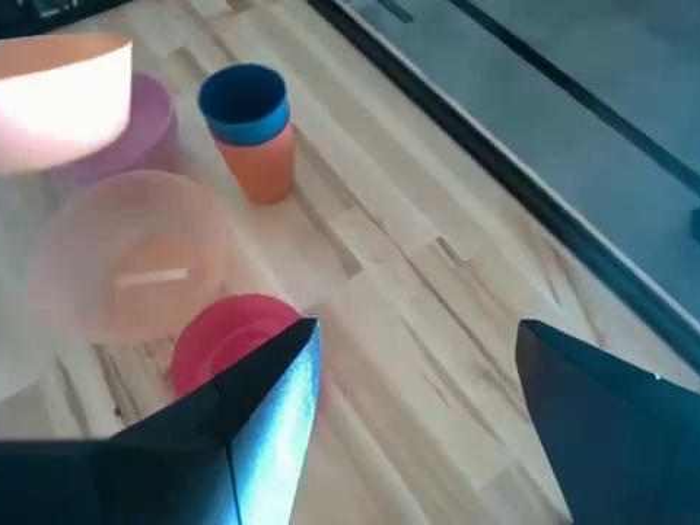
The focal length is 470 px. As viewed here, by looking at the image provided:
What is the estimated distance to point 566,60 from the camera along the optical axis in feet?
5.851

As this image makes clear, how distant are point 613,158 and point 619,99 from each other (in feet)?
0.959

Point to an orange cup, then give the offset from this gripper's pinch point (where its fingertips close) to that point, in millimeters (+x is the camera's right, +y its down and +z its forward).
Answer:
(263, 166), offset (-99, -110, 352)

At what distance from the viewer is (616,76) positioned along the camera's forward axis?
1726 mm

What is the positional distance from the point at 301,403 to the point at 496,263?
1.382 ft

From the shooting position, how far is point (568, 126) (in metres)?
1.619

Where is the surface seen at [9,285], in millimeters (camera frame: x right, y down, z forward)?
(-340, 23, 491)

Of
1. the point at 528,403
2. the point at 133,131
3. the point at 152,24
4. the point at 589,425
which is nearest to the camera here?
the point at 589,425

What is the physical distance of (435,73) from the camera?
1.789m

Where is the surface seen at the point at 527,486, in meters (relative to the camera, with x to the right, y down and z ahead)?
(0.147, 0.185, 0.380)

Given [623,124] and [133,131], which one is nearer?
[133,131]

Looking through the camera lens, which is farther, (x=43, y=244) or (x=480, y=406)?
(x=43, y=244)

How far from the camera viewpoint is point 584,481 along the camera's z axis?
7.7 cm

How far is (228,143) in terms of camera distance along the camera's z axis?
433 mm

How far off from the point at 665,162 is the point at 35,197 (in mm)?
1728

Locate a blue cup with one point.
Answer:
[245,101]

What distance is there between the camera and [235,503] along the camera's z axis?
0.193 feet

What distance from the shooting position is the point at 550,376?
0.286ft

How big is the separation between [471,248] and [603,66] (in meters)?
1.700
